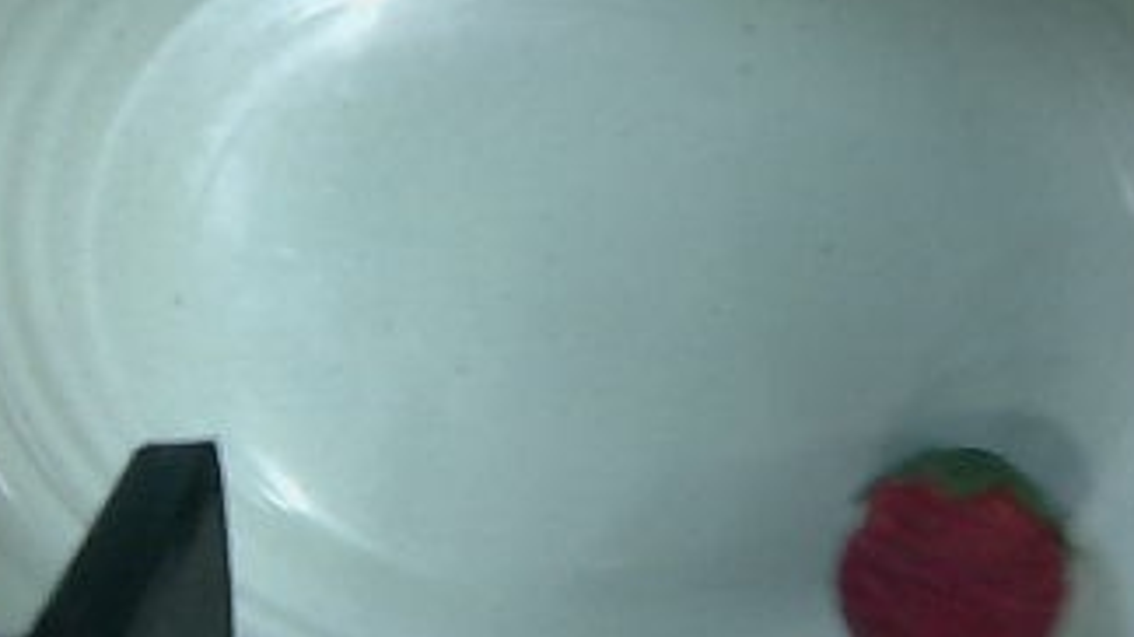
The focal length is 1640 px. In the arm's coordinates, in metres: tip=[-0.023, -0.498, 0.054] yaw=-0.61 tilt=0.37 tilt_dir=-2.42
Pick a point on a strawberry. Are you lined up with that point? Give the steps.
Strawberry: pixel (953, 568)
Spot straight below the gripper: (731, 153)
Error right in the picture ≈ 0.033 m
Error up in the picture ≈ -0.063 m
Picture right, in the arm's axes = (cos(yaw), sin(yaw)) = (cos(-0.61), sin(-0.61)) = (0.820, -0.573)
Picture up, in the arm's axes = (-sin(yaw), cos(yaw)) = (0.573, 0.820)
Move = error right * picture right + error up * picture up = 0.033 * (0.820, -0.573) + (-0.063) * (0.573, 0.820) = (-0.009, -0.071) m
New position = tip + move = (-0.023, -0.498) + (-0.009, -0.071) = (-0.032, -0.569) m
Distance to move = sqrt((-0.009)^2 + (-0.071)^2) = 0.072 m
Lined up (within 0.02 m)? 0.072 >= 0.02, so no
